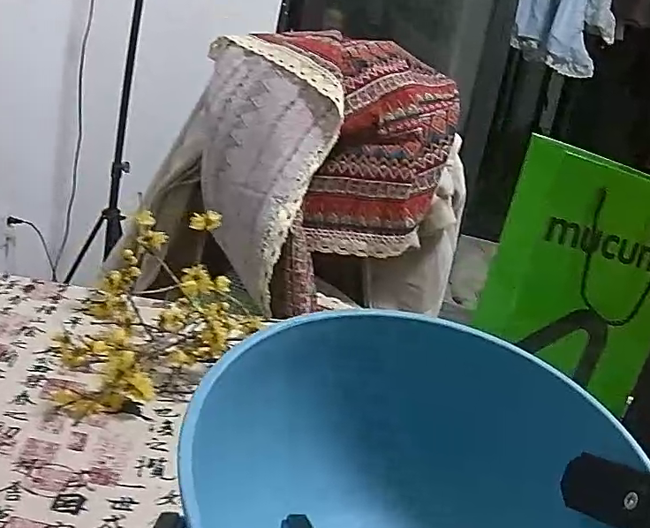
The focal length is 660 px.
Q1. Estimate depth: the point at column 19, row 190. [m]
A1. 1.63 m

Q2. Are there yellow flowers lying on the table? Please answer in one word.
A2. Yes

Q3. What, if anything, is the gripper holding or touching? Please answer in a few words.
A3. Nothing that can be clearly seen.

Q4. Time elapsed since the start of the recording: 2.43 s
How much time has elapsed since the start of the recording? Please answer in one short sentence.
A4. The elapsed time is 2.43 s.

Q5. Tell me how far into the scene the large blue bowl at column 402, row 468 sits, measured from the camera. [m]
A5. 0.23 m

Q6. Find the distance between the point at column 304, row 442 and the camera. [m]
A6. 0.22 m

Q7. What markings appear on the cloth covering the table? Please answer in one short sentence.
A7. The tablecloth bears black East Asian characters and reddish seal-like marks.

